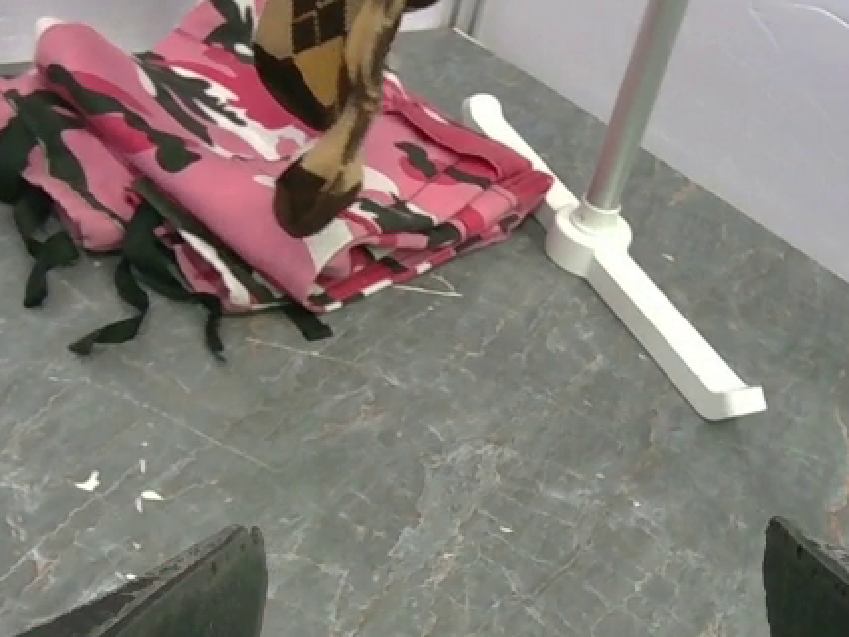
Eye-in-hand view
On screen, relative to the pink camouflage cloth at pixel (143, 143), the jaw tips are lower.
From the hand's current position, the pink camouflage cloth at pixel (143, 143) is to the left.
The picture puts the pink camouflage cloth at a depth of 46.0 centimeters.
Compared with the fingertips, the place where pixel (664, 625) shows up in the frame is lower.
